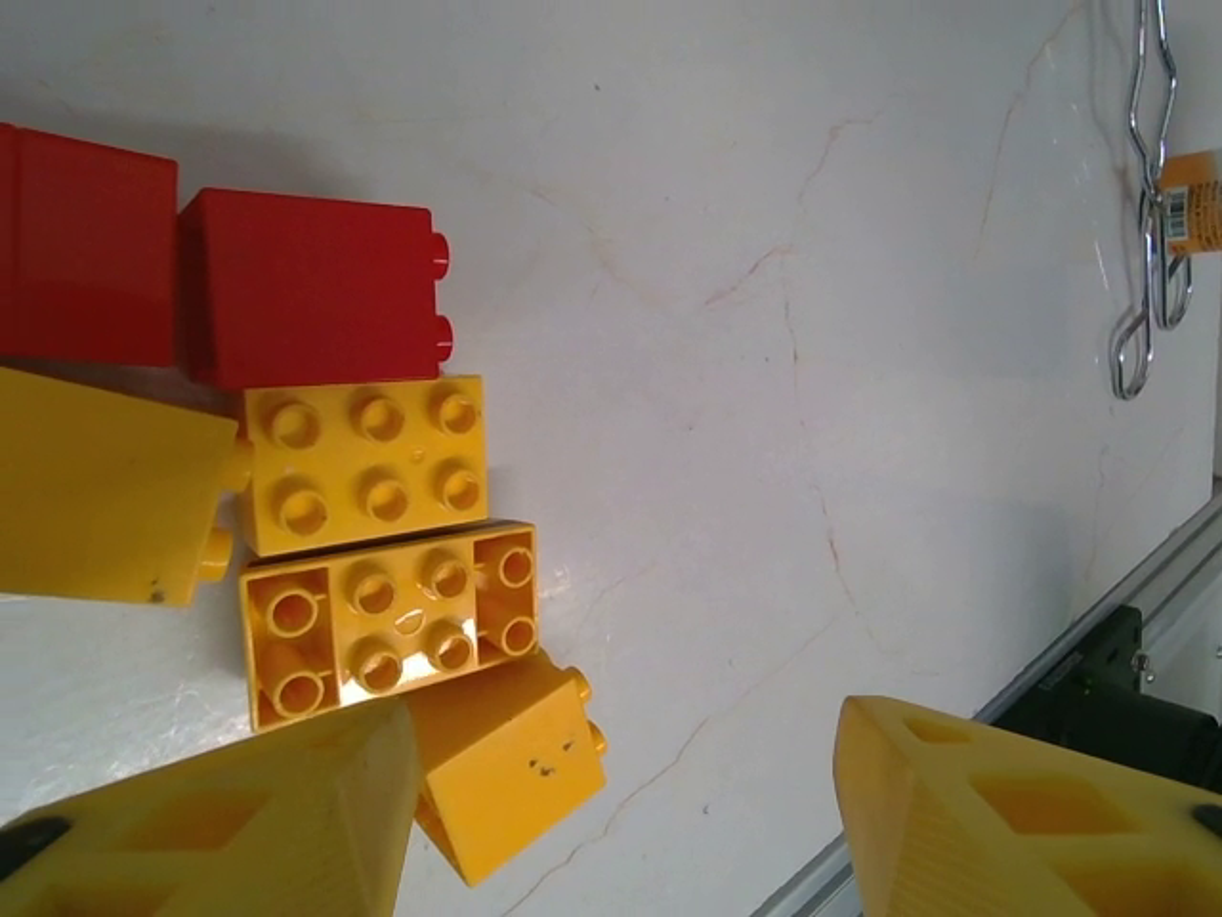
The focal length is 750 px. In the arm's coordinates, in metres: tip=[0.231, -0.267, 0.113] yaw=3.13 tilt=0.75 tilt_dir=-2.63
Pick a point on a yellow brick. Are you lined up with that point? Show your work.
Yellow brick: at (358, 625)
Going straight down, the gripper lands at: (393, 603)
Gap right in the picture ≈ -0.006 m
Gap up in the picture ≈ -0.004 m
Picture right, in the arm's axes = (cos(yaw), sin(yaw)) = (cos(3.13), sin(3.13)) = (-1.000, 0.012)
Picture up, in the arm's axes = (-sin(yaw), cos(yaw)) = (-0.012, -1.000)
Move = gap right × picture right + gap up × picture up = -0.006 × (-1.000, 0.012) + (-0.004) × (-0.012, -1.000) = (0.006, 0.004) m
Target = tip + move = (0.231, -0.267) + (0.006, 0.004) = (0.237, -0.263) m
Length of the move = √(0.006² + 0.004²) = 0.007 m
Lined up (within 0.02 m)? 0.007 < 0.02, so yes
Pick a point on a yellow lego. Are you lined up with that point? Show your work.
Yellow lego: at (111, 478)
Going straight down, the gripper lands at: (393, 603)
Gap right in the picture ≈ -0.046 m
Gap up in the picture ≈ 0.030 m
Picture right, in the arm's axes = (cos(yaw), sin(yaw)) = (cos(3.13), sin(3.13)) = (-1.000, 0.012)
Picture up, in the arm's axes = (-sin(yaw), cos(yaw)) = (-0.012, -1.000)
Move = gap right × picture right + gap up × picture up = -0.046 × (-1.000, 0.012) + 0.030 × (-0.012, -1.000) = (0.046, -0.031) m
Target = tip + move = (0.231, -0.267) + (0.046, -0.031) = (0.277, -0.298) m
Length of the move = √(0.046² + (-0.031)²) = 0.055 m
Lined up (within 0.02 m)? 0.055 ≥ 0.02, so no
